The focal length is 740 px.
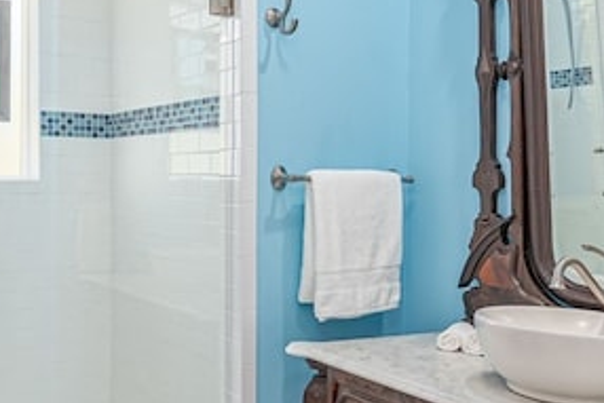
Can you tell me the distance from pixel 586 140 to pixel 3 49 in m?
1.90

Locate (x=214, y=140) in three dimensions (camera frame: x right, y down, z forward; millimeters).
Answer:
(-271, -190, 2292)

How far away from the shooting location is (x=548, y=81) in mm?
1974

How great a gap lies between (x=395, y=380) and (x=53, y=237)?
1588 mm

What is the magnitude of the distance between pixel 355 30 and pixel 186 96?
596 millimetres

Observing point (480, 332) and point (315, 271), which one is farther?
point (315, 271)

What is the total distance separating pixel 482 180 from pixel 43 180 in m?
1.58

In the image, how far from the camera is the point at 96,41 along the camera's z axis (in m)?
2.75

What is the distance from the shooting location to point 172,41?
8.30 feet

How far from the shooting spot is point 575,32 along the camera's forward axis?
191 cm

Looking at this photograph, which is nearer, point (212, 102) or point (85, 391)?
point (212, 102)

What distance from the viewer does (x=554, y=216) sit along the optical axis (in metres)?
1.96

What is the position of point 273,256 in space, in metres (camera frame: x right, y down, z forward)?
(-0.09, 0.16, 2.24)

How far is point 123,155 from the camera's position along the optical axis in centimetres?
278

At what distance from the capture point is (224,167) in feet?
7.31

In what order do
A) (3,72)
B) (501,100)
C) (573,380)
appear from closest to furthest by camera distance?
(573,380)
(501,100)
(3,72)

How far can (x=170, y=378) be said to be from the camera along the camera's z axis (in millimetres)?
2606

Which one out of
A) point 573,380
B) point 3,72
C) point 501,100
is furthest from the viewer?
point 3,72

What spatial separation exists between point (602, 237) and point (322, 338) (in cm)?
92

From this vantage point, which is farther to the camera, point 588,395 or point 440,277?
point 440,277

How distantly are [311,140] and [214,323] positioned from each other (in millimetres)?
643

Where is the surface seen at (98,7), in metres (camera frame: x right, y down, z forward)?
(-0.76, -0.72, 2.76)

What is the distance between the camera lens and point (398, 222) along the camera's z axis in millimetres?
2343
